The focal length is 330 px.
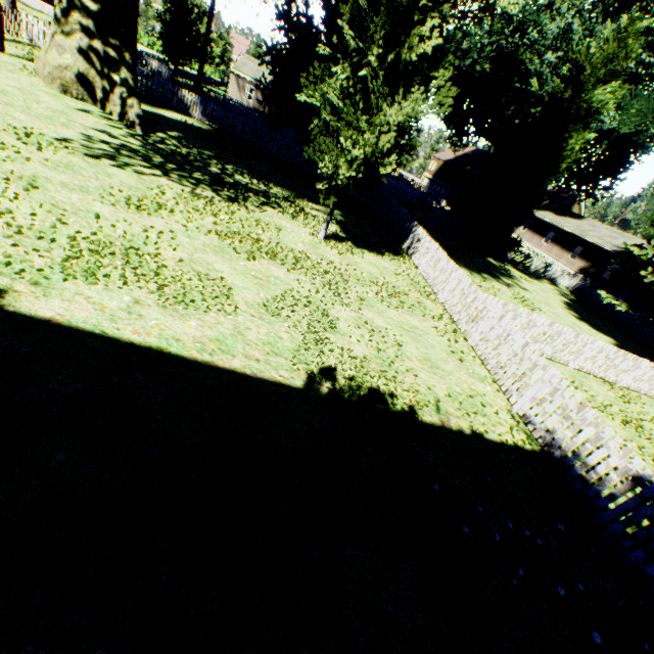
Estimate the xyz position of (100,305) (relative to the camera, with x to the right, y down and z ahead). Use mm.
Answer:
(-3364, -326, 4859)

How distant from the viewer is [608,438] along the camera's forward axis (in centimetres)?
835

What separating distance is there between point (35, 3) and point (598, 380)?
193 ft

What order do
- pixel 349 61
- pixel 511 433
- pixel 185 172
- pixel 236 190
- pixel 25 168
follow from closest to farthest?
pixel 511 433
pixel 25 168
pixel 349 61
pixel 185 172
pixel 236 190

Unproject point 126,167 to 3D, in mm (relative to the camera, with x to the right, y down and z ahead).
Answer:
(-6107, -4864, 9945)

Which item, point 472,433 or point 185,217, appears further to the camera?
point 185,217

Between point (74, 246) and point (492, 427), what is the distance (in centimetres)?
845

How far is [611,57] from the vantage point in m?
20.8

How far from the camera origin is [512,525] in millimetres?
4723

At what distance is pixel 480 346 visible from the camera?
904 centimetres

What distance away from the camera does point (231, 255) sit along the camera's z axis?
7.86m

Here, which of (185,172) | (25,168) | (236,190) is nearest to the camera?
(25,168)

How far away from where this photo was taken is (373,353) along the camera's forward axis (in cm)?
697

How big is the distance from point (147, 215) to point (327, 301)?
15.6ft

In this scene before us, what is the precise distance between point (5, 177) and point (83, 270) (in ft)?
11.6

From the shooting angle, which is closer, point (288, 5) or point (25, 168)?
point (25, 168)

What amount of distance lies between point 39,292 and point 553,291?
2995cm

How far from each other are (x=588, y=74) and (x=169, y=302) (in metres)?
29.1

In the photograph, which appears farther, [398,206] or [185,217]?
[398,206]

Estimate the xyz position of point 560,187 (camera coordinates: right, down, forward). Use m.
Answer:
(29.83, -17.82, 41.78)

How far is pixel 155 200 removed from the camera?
8.60 meters

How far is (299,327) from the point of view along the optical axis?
6590 millimetres

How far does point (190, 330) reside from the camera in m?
5.21
